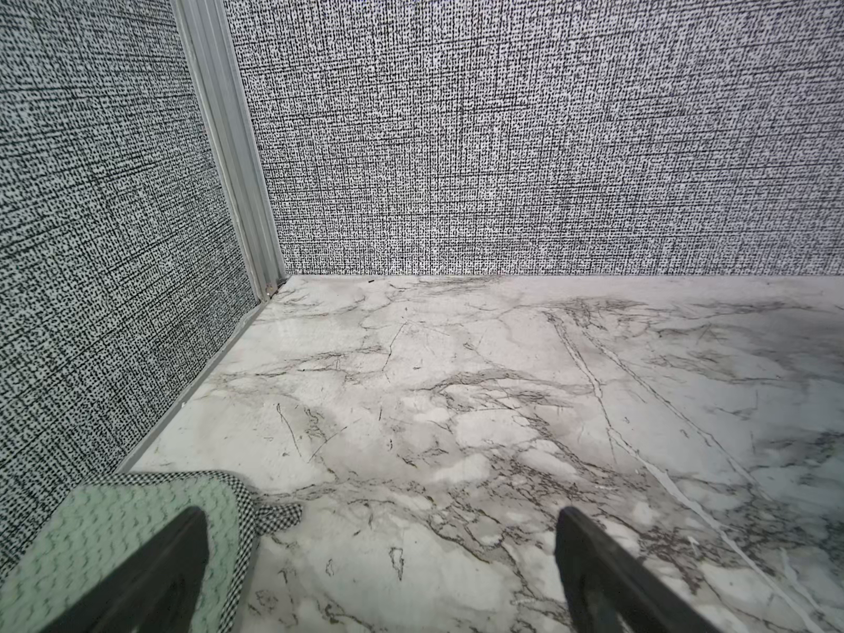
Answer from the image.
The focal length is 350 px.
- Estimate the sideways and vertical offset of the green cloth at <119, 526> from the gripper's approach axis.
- Left 14.8 centimetres, down 10.4 centimetres.
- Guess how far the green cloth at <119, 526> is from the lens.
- Around 20.6 centimetres.
